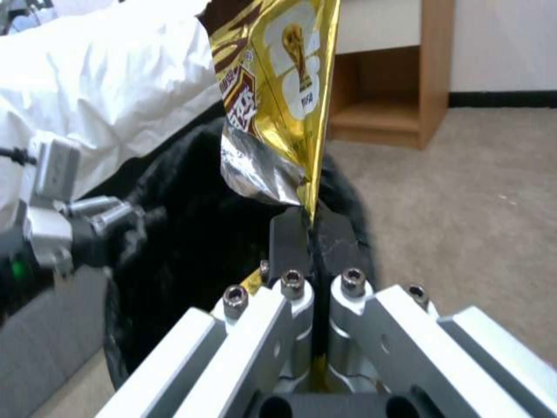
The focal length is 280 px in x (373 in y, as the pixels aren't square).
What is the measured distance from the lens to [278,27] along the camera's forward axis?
0.379 ft

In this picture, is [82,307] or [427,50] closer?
[82,307]

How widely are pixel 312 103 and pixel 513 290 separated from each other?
65.9 centimetres

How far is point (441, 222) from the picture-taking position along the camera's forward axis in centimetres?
74.7

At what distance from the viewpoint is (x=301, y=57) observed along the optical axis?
0.385 feet

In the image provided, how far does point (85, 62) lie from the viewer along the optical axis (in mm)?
592

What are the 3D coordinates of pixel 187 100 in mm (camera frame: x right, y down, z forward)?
(-249, -227, 773)

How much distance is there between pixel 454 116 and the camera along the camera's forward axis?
1.126m

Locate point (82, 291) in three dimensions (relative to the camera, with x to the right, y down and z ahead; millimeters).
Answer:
(-475, 147, 680)

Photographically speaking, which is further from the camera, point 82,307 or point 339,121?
point 339,121

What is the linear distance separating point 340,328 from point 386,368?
0.69 inches

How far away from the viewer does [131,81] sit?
65.4 centimetres

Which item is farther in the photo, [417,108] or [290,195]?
[417,108]

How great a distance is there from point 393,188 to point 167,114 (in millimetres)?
692

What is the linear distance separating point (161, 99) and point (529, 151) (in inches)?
42.14

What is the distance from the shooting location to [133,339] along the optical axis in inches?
11.84

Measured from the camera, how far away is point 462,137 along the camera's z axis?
1.005m

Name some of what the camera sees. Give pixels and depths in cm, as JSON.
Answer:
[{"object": "gold wrapper", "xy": [278, 98], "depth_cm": 12.2}, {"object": "bin", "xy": [191, 232], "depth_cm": 35.4}]
